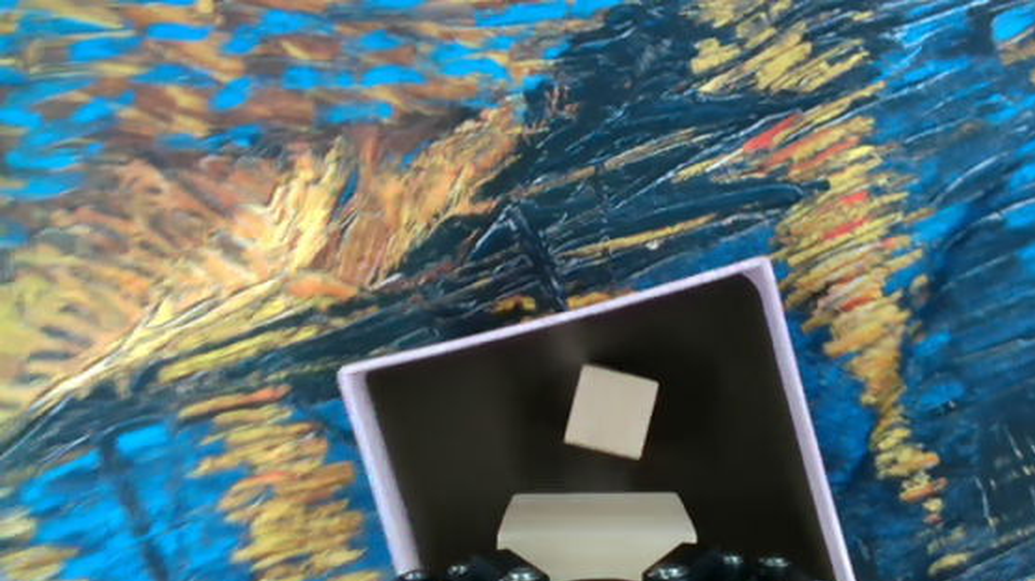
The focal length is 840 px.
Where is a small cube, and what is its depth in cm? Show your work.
Location: (614, 396)
Endpoints: (602, 450), (620, 374)
Apparent size = sqrt((620 - 602)^2 + (450 - 374)^2) = 78 px
True size: about 3.0 cm
Depth = focal length * true size / apparent size = 840 * 3.0 / 78 = 32.3 cm
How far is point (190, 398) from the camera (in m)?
0.344
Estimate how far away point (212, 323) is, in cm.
34.3
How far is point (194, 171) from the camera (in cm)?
33.9
